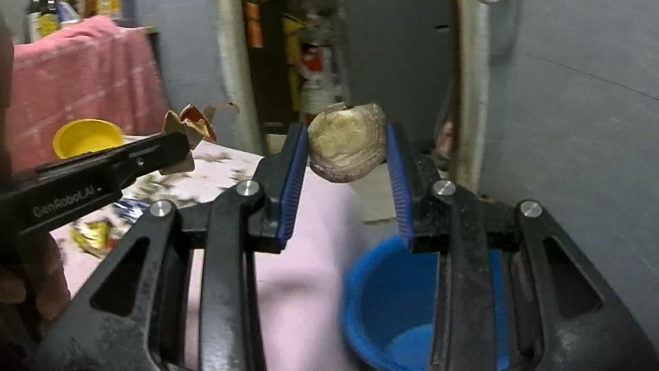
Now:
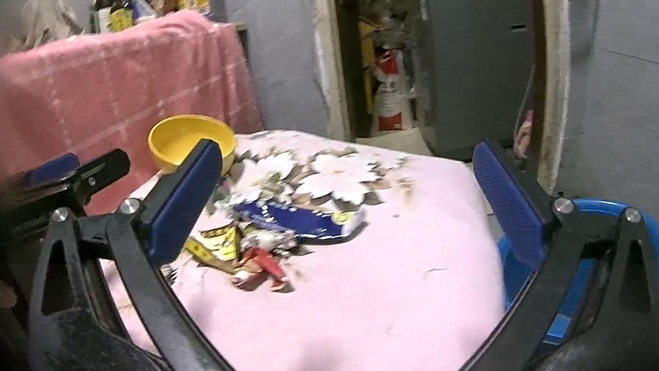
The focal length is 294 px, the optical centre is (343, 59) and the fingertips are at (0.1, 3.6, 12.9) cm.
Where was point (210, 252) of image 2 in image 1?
[87, 241]
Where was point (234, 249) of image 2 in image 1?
[104, 240]
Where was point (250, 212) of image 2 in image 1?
[122, 209]
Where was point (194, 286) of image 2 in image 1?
[76, 268]
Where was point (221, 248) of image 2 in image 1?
[96, 237]
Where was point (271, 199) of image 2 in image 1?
[144, 198]
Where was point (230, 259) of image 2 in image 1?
[99, 247]
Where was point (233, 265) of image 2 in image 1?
[101, 252]
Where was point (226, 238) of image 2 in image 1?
[101, 230]
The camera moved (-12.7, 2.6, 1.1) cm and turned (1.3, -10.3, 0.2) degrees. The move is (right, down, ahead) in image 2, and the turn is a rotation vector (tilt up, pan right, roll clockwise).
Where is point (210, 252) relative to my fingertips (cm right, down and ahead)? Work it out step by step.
Same point in image 1: (87, 241)
Lens distortion: too large to triangulate
Depth by eye ≈ 21.8 cm
Right of the camera ≈ -13.0 cm
Down from the camera ≈ 18.8 cm
Offset = (right, down, depth) − fingertips = (-13.0, 18.8, 21.8) − (0.1, 3.6, 12.9) = (-13.1, 15.2, 8.9) cm
If I closed now, would that point be between the fingertips? no
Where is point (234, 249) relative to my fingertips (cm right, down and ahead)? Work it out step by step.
Same point in image 1: (104, 240)
Lens distortion: too large to triangulate
Depth by eye ≈ 22.3 cm
Right of the camera ≈ -10.4 cm
Down from the camera ≈ 18.2 cm
Offset = (right, down, depth) − fingertips = (-10.4, 18.2, 22.3) − (0.1, 3.6, 12.9) = (-10.5, 14.6, 9.4) cm
If I closed now, would that point be between the fingertips? no
